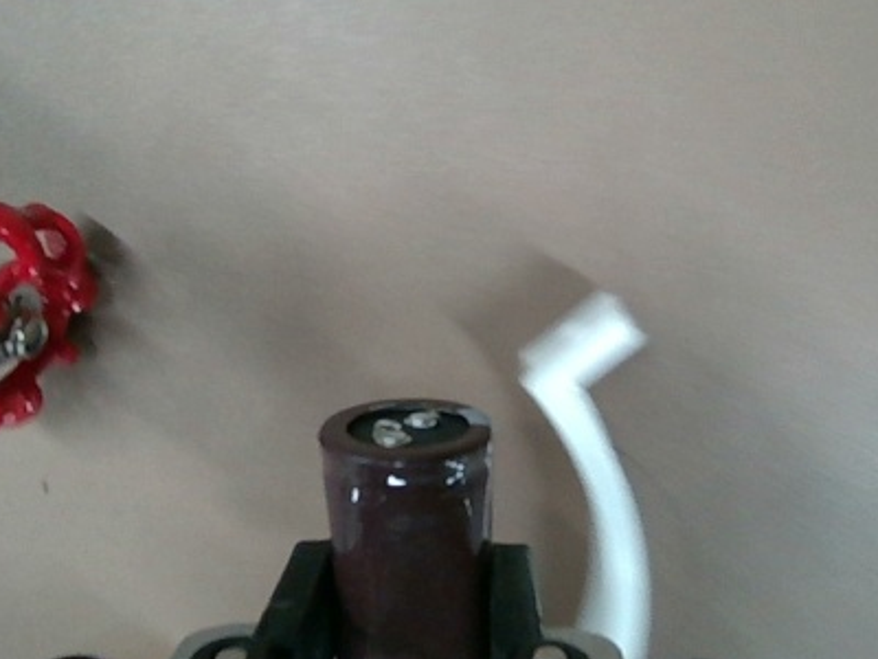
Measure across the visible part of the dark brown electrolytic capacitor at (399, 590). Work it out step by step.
True size ≈ 2.6 cm
Opposite edges: (336, 590), (486, 590)
Size in pixels = 486 - 336 = 150 px
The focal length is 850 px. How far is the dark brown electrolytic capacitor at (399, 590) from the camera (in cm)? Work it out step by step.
Distance = focal length × true size / size in pixels = 850 × 2.6 / 150 = 14.7 cm
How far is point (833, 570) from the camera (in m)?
0.213
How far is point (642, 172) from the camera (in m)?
0.197
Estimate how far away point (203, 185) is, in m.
0.196
